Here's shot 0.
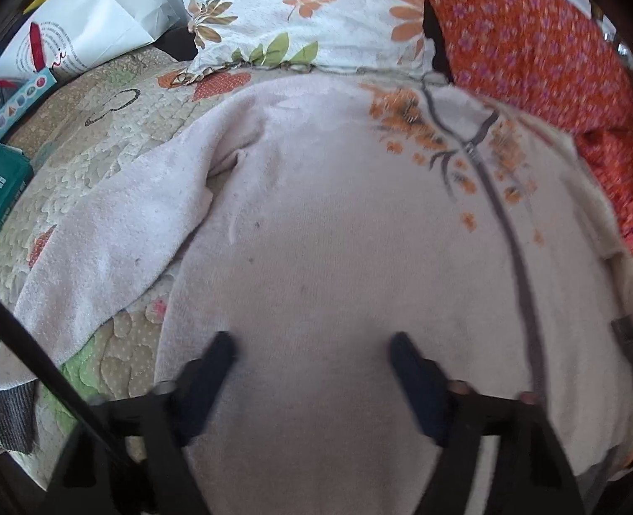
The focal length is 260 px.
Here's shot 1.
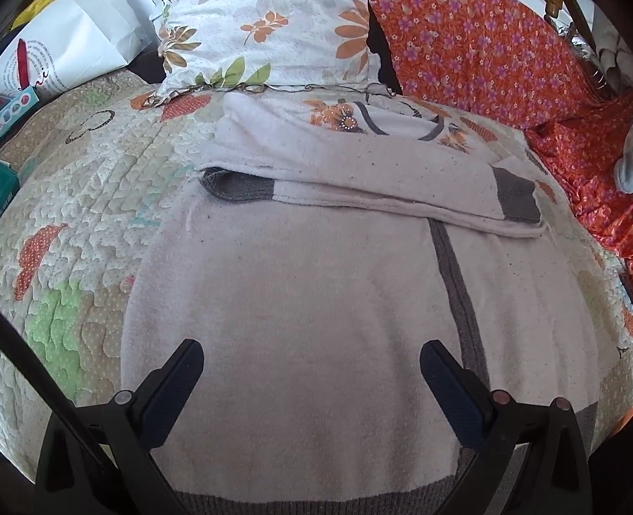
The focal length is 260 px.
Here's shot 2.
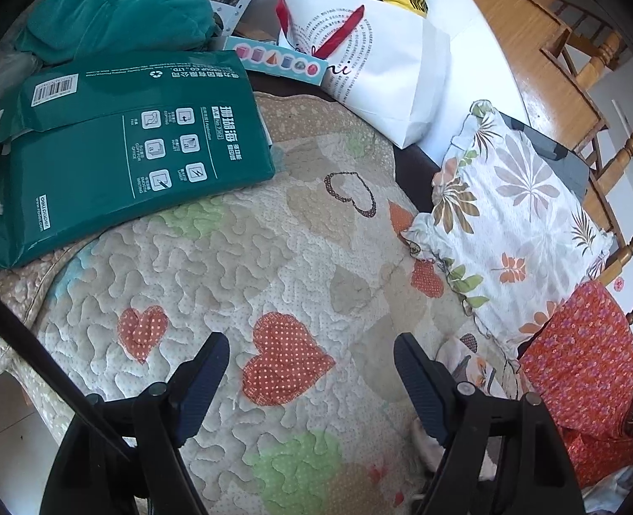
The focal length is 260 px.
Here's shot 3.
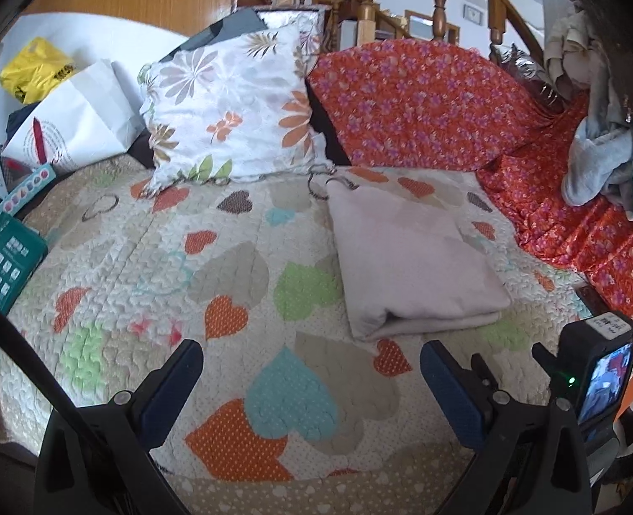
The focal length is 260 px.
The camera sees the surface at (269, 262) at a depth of 0.349 metres.
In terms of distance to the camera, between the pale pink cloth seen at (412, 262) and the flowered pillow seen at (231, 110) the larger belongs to the flowered pillow.
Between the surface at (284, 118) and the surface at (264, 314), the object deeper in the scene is the surface at (284, 118).
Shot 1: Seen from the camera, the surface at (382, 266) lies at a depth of 0.172 metres.
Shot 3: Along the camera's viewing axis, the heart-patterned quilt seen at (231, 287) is 0.310 metres out.
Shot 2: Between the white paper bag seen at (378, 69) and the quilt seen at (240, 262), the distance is 0.457 metres.
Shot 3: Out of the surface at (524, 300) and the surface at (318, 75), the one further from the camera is the surface at (318, 75).
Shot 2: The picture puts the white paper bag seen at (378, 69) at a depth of 0.402 metres.
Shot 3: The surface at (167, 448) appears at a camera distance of 0.156 metres.
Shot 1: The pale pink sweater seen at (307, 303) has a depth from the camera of 0.153 metres.
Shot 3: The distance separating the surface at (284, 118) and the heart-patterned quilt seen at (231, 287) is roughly 0.377 metres.
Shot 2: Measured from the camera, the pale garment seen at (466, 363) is 0.319 metres away.
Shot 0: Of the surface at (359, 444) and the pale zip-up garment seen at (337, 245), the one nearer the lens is the surface at (359, 444).
